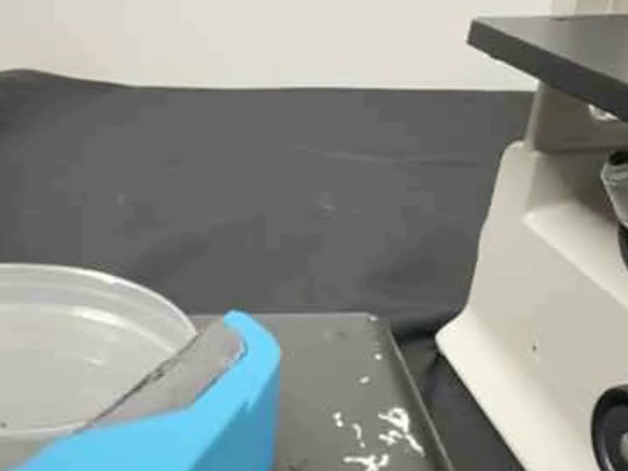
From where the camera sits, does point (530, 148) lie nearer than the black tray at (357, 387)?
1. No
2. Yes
1
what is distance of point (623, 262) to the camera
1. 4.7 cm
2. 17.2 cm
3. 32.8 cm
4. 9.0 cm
3
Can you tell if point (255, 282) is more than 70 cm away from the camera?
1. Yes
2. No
2
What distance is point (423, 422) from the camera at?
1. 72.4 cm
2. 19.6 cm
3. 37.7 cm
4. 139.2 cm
2
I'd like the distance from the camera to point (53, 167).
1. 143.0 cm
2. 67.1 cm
2
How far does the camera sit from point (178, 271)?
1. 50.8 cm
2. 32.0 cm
1
